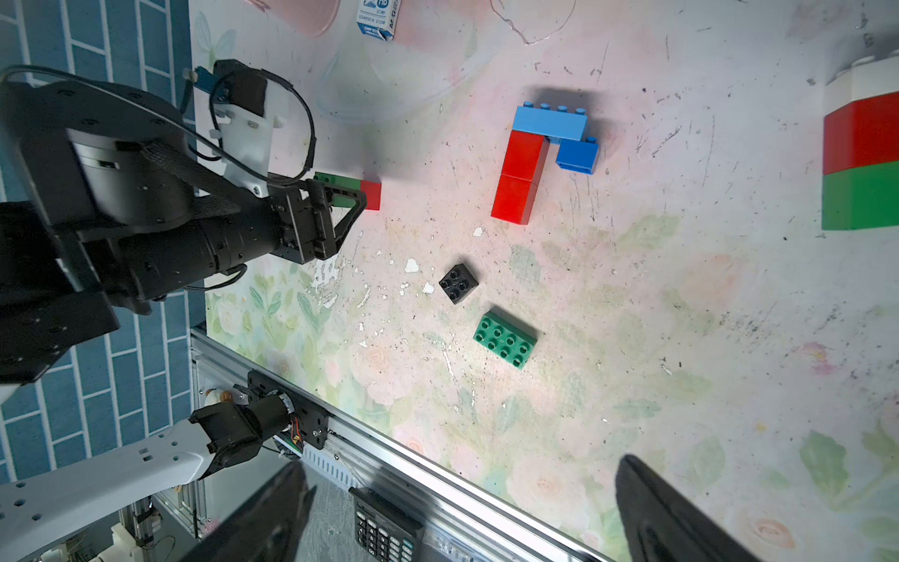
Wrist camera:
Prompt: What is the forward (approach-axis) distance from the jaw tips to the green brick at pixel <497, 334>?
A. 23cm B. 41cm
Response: A

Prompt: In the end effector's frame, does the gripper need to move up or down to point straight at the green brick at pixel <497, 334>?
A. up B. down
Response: B

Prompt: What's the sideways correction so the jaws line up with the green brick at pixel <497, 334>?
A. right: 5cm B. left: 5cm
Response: A

